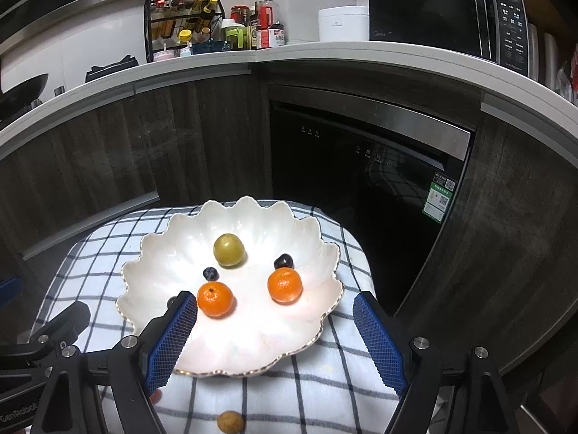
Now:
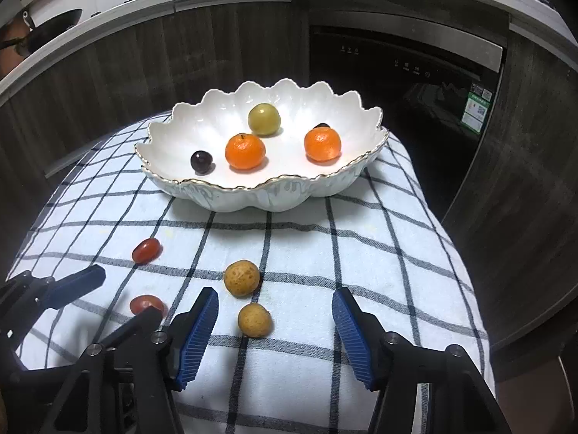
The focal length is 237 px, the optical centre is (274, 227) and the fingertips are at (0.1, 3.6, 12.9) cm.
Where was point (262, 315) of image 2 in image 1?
out of view
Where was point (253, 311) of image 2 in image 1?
out of view
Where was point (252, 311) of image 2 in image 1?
out of view
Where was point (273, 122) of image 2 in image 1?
[238, 254]
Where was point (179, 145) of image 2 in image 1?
[154, 284]
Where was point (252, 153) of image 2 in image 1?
[221, 302]
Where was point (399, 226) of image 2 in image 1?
[352, 362]
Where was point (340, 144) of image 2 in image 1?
[301, 284]
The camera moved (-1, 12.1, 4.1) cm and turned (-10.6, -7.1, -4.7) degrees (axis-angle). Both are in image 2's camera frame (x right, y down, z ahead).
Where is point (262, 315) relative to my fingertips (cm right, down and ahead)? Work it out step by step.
In image 1: out of view, so can't triangulate
Estimated depth ≈ 14.5 cm
Right of the camera ≈ -0.8 cm
Down from the camera ≈ 5.6 cm
From the fingertips = (right, down, depth) − fingertips = (-0.8, 5.6, 14.5) − (0.1, 3.6, 12.9) = (-0.9, 2.0, 1.6) cm
Between the fingers? no
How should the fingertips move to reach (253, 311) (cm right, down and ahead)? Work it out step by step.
In image 1: out of view, so can't triangulate
Estimated depth ≈ 14.6 cm
Right of the camera ≈ -1.3 cm
Down from the camera ≈ 5.4 cm
From the fingertips = (right, down, depth) − fingertips = (-1.3, 5.4, 14.6) − (0.1, 3.6, 12.9) = (-1.4, 1.8, 1.7) cm
Between the fingers? no
